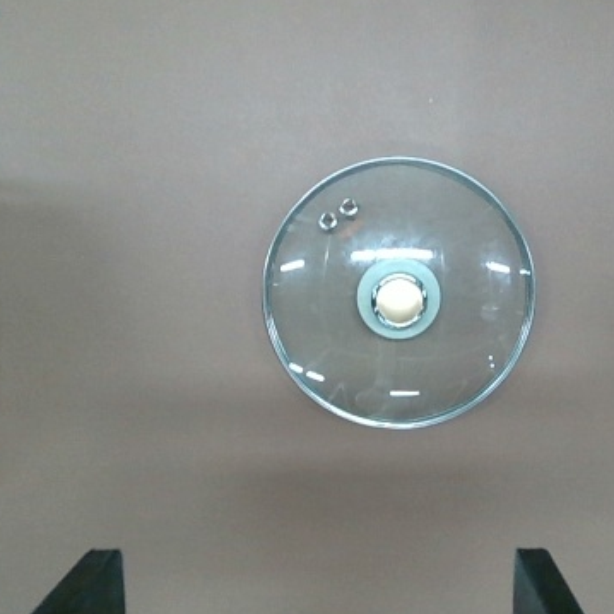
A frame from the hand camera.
Q1. Figure out whether the lid at (401,289) lies left or right of the hand.
A1. Right.

Q2. How deep is the lid at (401,289) relative to the fingertips, in the gripper's pointing direction?
A2. About 416 mm.

Q3. For alignment with the lid at (401,289), how much vertical motion in the tool frame does the gripper need?
A3. 46 mm up.

